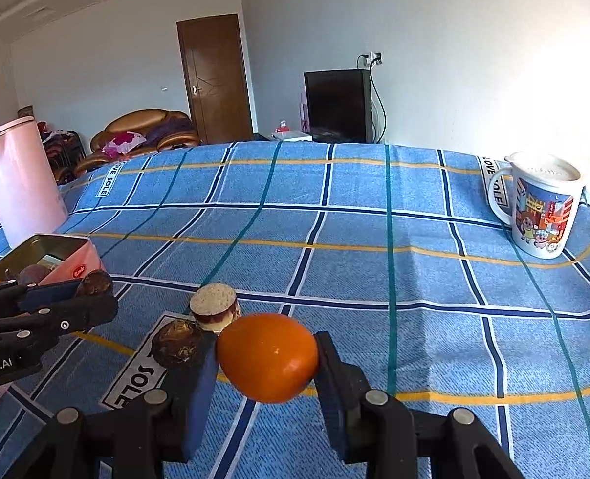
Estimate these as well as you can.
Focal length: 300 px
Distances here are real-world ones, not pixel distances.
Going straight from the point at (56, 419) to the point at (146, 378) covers 5.0 inches.
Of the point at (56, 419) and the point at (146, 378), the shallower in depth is the point at (56, 419).
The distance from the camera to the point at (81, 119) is 124.7 inches.
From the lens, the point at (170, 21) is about 122.7 inches away.
